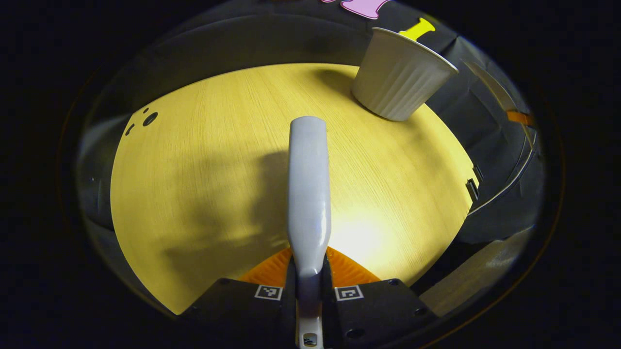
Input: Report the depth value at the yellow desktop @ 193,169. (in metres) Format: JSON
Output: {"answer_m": 0.213}
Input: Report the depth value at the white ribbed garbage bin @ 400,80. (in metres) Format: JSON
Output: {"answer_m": 0.224}
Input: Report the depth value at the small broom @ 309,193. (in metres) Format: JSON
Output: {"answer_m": 0.124}
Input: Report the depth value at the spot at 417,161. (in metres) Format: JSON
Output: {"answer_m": 0.317}
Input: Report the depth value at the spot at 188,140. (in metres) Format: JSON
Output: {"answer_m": 0.229}
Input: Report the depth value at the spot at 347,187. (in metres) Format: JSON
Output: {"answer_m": 0.254}
